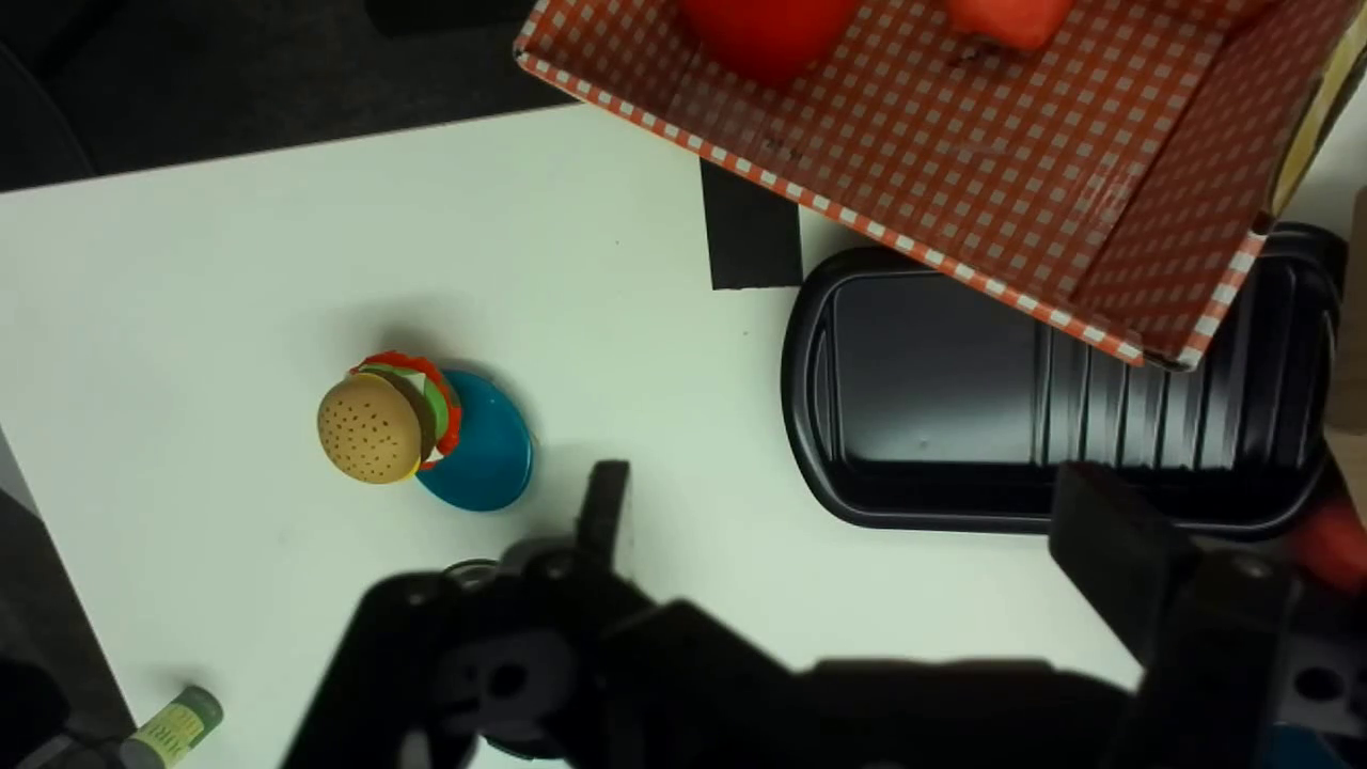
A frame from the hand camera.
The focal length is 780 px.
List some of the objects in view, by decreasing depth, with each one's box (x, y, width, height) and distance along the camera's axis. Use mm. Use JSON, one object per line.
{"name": "blue plate", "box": [417, 370, 117, 142], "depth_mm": 507}
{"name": "toy hamburger", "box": [317, 351, 144, 133], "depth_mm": 439}
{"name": "black tape strip", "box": [701, 161, 102, 128], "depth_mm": 417}
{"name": "red checkered box", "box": [517, 0, 850, 367], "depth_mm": 340}

